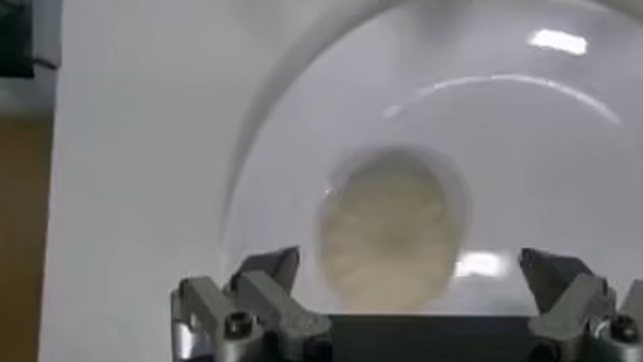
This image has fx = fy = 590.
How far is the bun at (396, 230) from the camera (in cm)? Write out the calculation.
Physical span ≈ 8.6 cm
Edges: (317, 230), (463, 230)
Span in pixels = 463 − 317 = 146 px
Distance from the camera = focal length × physical span / span in pixels = 590 × 8.6 / 146 = 34.8 cm
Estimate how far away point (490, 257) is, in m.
0.35
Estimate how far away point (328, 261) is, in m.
0.34
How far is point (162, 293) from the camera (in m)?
0.35
